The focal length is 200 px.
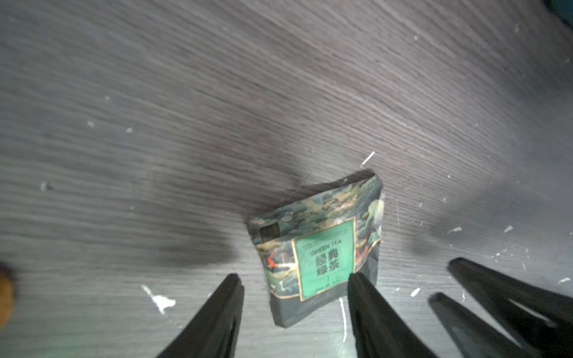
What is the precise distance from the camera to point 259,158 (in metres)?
0.090

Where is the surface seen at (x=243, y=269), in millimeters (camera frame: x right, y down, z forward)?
(-25, 48, 107)

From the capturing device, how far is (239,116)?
0.082 metres

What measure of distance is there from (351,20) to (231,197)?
0.286ft

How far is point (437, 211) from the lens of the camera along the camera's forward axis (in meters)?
0.142

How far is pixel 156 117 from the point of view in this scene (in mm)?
74

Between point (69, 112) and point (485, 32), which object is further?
point (485, 32)

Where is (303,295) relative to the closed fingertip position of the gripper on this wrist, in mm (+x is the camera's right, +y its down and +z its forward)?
(7, 15, 20)

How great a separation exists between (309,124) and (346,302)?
12.4cm

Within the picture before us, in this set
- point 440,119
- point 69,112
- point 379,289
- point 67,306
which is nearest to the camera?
point 69,112

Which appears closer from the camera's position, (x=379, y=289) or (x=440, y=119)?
(x=440, y=119)

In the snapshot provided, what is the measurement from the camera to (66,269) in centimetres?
8.2

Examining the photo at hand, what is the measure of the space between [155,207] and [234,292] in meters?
0.048

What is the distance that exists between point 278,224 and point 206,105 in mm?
57

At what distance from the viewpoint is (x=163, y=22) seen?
6.6 cm

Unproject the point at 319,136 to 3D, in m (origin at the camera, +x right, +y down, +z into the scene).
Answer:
(0.014, -0.016, 0.096)

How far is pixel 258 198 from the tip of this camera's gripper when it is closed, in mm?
42

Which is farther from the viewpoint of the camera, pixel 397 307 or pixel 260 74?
pixel 397 307

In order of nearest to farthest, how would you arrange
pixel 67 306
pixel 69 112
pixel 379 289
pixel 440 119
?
pixel 69 112
pixel 67 306
pixel 440 119
pixel 379 289

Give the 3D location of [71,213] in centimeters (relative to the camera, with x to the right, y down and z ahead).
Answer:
(-8.3, 1.4, 7.6)

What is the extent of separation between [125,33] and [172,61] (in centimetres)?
1.4

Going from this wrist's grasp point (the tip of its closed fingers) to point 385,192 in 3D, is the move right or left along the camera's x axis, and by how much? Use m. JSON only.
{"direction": "right", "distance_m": 0.057}

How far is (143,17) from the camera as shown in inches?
2.52

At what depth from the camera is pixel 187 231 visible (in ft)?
0.300

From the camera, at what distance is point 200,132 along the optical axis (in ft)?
0.262

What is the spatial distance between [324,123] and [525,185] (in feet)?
0.639

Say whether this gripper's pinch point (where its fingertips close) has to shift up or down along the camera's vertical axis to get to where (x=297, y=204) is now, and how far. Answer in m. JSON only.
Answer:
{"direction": "up", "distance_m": 0.036}
